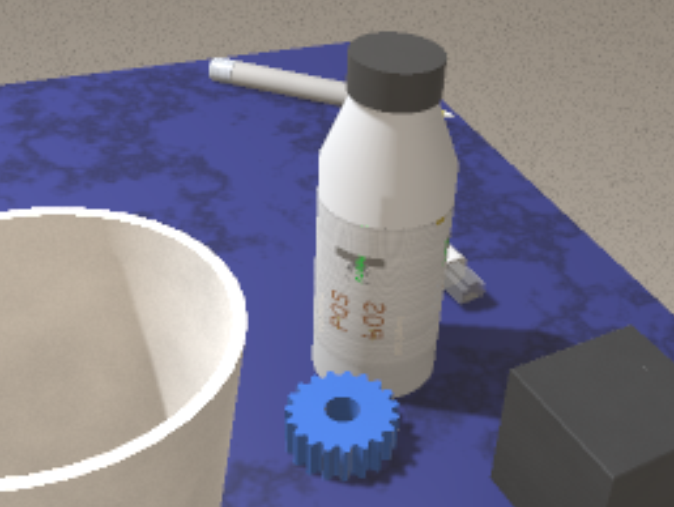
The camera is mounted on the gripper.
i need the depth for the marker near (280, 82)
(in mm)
535 mm.

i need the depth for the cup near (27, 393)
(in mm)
272 mm.

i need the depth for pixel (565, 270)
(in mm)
424 mm.

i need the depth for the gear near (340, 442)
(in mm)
322 mm.

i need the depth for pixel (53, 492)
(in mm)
185 mm.

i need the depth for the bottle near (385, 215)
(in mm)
312 mm.

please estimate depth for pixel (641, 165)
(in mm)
1753 mm.

